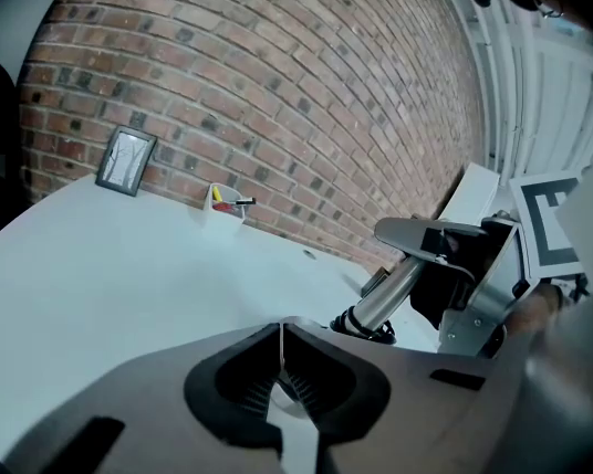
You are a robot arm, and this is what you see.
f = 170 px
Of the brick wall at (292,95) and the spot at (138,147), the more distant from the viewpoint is the brick wall at (292,95).
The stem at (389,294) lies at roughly fifteen centimetres from the camera.
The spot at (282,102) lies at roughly thirty-eight centimetres from the camera.
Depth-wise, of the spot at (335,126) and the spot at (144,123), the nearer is the spot at (144,123).
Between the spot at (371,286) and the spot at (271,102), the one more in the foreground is the spot at (271,102).
